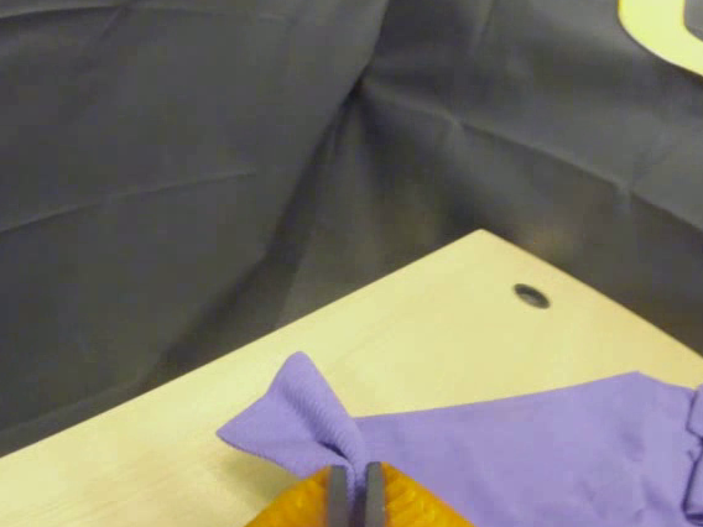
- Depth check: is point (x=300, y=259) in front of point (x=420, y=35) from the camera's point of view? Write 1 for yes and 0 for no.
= 0
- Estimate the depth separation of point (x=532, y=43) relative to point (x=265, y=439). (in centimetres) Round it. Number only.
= 45
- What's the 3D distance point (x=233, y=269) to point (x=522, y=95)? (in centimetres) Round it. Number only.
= 75
